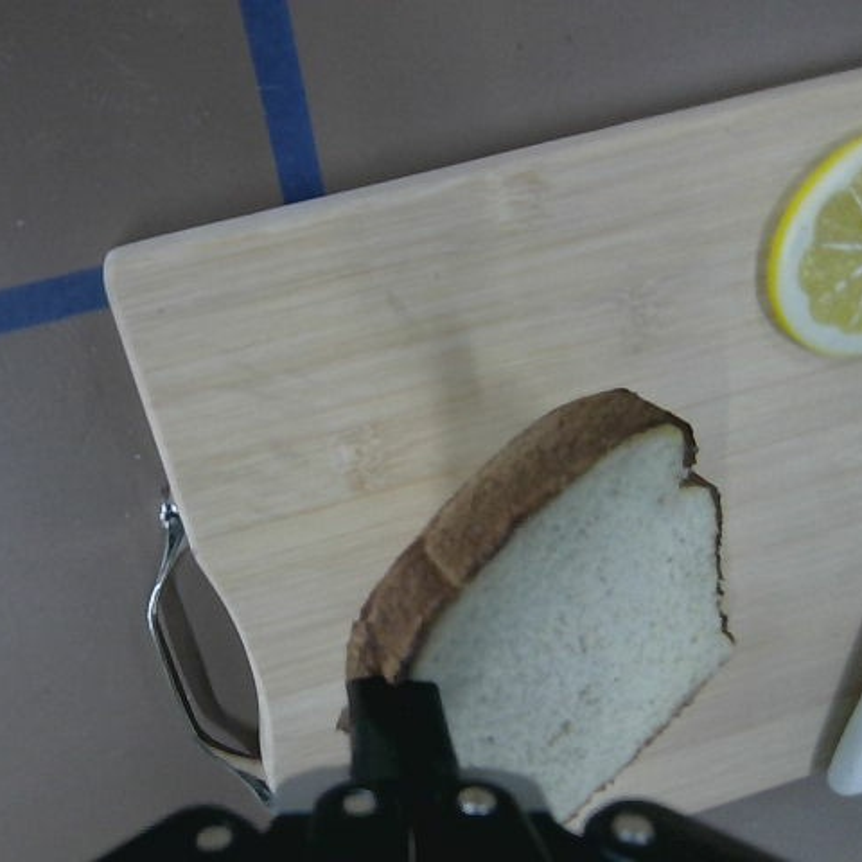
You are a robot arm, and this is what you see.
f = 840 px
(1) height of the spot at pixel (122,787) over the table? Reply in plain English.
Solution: It's 0.000 m up.
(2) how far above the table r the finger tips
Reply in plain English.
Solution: I'd estimate 0.079 m.
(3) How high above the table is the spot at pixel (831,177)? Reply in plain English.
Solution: Its height is 0.016 m.
